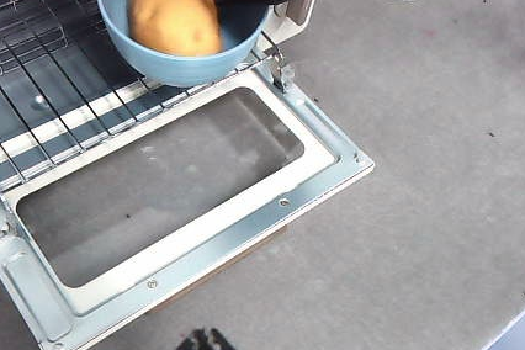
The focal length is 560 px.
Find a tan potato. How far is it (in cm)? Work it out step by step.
Location: (173, 12)
Edges: (130, 13), (213, 4)
Size in pixels = √((213 − 130)² + (13 − 4)²) = 83 px
True size ≈ 5.8 cm
Depth = focal length × true size / size in pixels = 560 × 5.8 / 83 = 39.1 cm
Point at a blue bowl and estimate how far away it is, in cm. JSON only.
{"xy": [148, 64], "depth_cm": 38.8}
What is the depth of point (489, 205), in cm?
49.2
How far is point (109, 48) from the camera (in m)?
0.53
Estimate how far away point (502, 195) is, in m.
0.50
